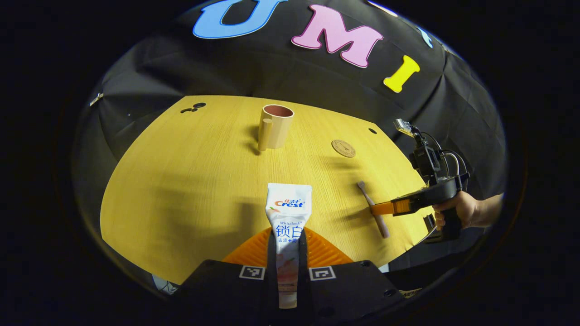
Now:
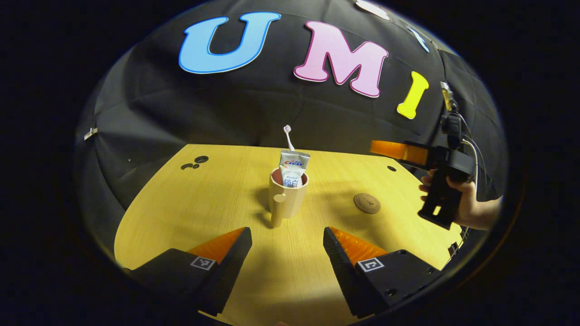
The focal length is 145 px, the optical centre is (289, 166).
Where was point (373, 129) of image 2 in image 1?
[357, 93]
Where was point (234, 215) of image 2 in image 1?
[225, 143]
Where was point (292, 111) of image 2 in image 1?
[286, 69]
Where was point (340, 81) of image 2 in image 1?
[331, 51]
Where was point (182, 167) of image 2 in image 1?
[182, 111]
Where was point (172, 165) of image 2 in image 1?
[171, 112]
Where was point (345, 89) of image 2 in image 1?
[335, 57]
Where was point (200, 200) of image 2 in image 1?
[198, 134]
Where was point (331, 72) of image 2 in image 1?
[324, 43]
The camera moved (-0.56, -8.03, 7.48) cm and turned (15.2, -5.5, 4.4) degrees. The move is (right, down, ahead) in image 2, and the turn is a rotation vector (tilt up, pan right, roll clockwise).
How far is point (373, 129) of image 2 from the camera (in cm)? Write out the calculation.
Same point in image 1: (357, 93)
Lens distortion: too large to triangulate
Depth ≈ 54.7 cm
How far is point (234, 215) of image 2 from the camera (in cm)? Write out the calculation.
Same point in image 1: (225, 143)
Lens distortion: too large to triangulate
Depth ≈ 28.1 cm
